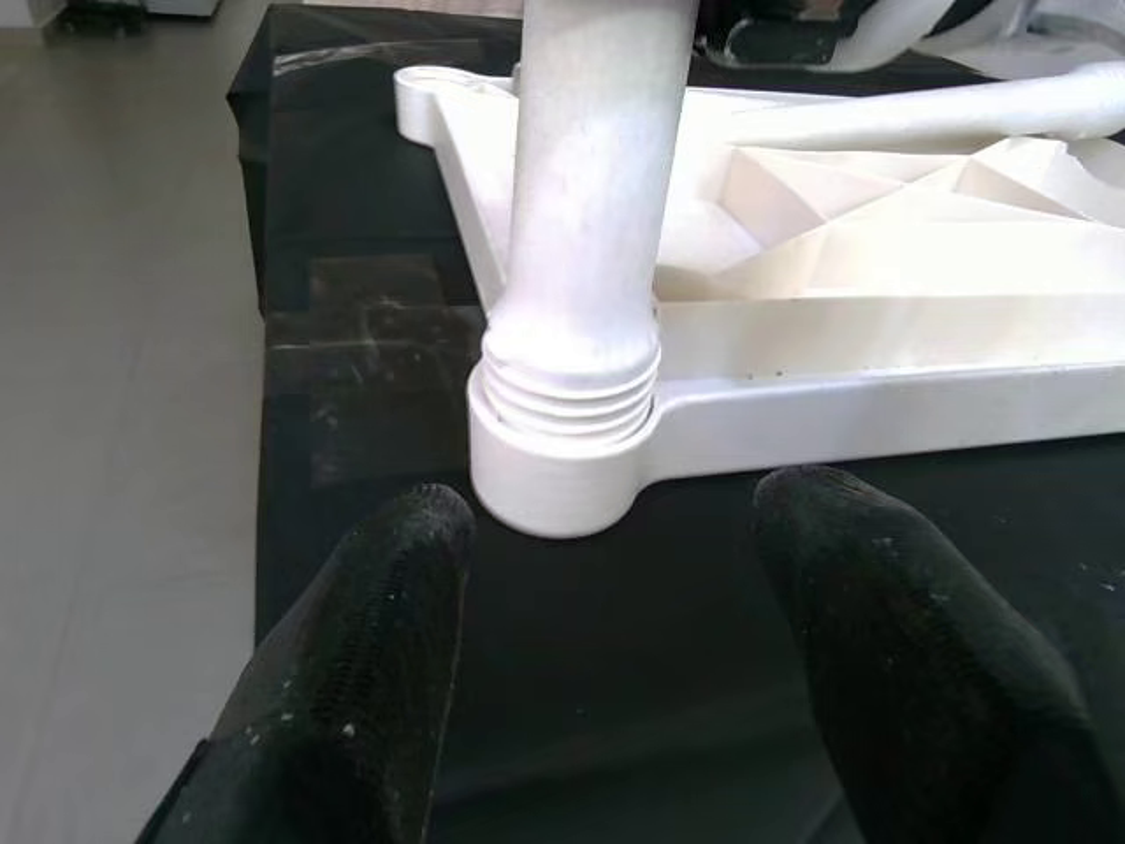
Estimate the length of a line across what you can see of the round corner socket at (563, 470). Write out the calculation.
True size ≈ 5.1 cm
Edges: (469, 439), (634, 494)
Size in the image = sqrt((634 - 469)^2 + (494 - 439)^2) = 174 px
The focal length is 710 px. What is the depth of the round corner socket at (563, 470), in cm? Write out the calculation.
Depth = focal length * true size / size in the image = 710 * 5.1 / 174 = 20.8 cm
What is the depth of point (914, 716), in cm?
6.5
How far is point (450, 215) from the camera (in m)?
0.369
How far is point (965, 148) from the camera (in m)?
0.405
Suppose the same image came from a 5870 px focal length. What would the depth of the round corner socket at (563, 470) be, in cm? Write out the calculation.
Depth = focal length * true size / size in the image = 5870 * 5.1 / 174 = 172.1 cm
